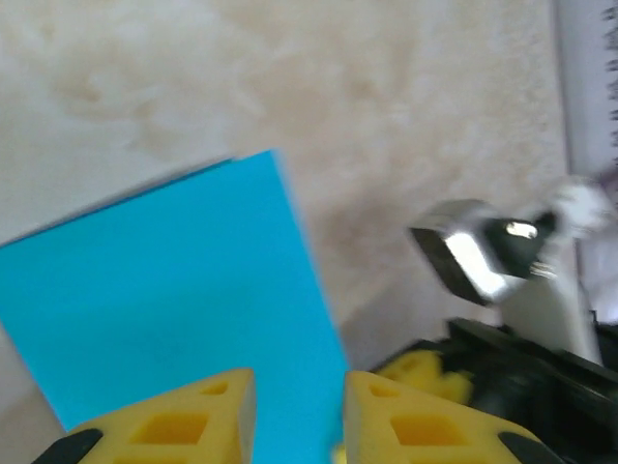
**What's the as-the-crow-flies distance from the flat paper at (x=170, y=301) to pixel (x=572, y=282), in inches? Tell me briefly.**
About 6.1 inches.

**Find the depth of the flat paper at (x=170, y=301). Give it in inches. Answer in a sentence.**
Its depth is about 5.4 inches.

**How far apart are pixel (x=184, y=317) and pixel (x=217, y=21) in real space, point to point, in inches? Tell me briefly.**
Around 4.7 inches.

